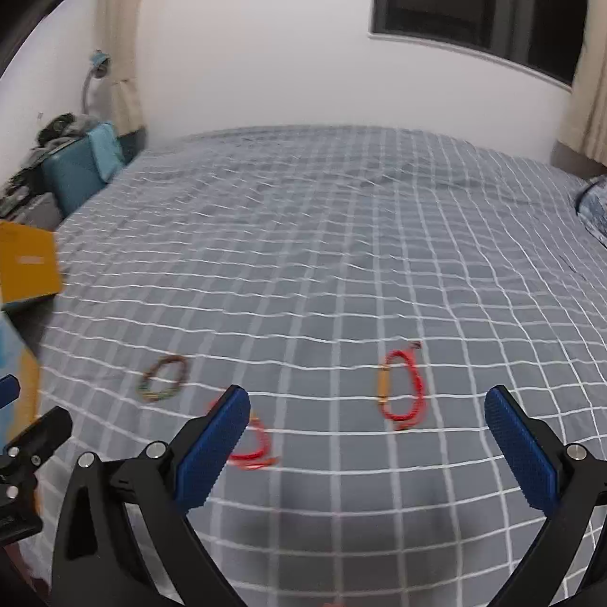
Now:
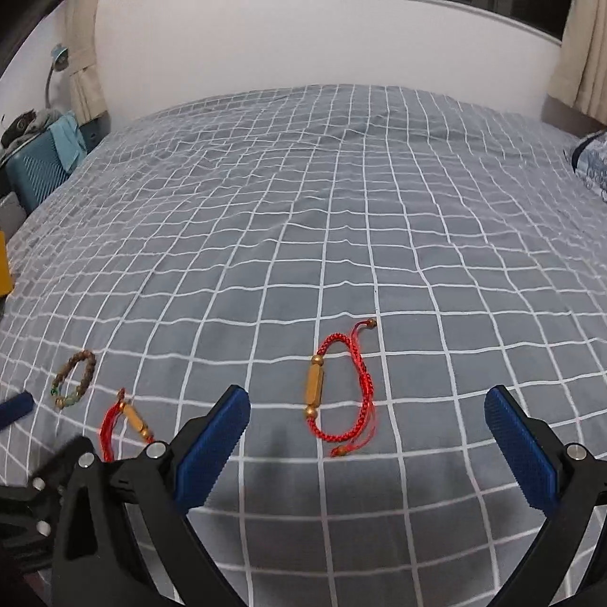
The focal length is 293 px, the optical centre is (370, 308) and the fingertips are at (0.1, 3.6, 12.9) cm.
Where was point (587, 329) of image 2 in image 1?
[571, 353]
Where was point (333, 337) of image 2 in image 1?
[395, 353]
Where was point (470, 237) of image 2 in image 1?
[485, 280]
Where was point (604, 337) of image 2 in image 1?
[585, 359]
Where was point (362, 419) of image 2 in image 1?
[415, 406]
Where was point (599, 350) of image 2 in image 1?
[579, 368]
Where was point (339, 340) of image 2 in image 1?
[398, 355]
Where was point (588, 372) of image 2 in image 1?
[569, 383]
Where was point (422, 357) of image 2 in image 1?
[454, 367]
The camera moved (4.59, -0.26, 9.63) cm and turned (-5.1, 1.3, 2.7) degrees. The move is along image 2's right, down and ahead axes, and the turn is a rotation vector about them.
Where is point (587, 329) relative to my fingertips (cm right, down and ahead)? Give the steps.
In image 1: (571, 353)
Lens distortion: too large to triangulate
Estimated depth ≈ 23.0 cm
Right of the camera ≈ 21.4 cm
Down from the camera ≈ 2.0 cm
From the fingertips = (right, down, depth) - fingertips = (21.4, 2.0, 23.0) - (0.1, 3.6, 12.9) = (21.3, -1.6, 10.1) cm
If I closed now, would that point be between the fingertips? no
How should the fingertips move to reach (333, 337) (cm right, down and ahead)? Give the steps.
In image 1: (395, 353)
Lens distortion: small
Corrected for the turn = (395, 353) rotated by (5.1, -1.3, -2.7) degrees = (390, 325)
Parallax in x = 390 - 333 = 57 px
Pixels from centre = 390 - 370 = 20 px
Depth = (focal length · move right - pixels from centre · move ahead) / parallax = (293 · 4.59 - 20 · 9.63) / 57 = (1344.87 - 192.6) / 57 = 1152.27 / 57 = 20.2 cm
Right of the camera = (x - centre x) · depth / focal length = (333 - 370) · 20.2 / 293 = -2.6 cm
Down from the camera = (y - centre y) · depth / focal length = (337 - 308) · 20.2 / 293 = 2.0 cm
From the fingertips = (right, down, depth) - fingertips = (-2.6, 2.0, 20.2) - (0.1, 3.6, 12.9) = (-2.7, -1.6, 7.3) cm
If I closed now, would that point be between the fingertips? no
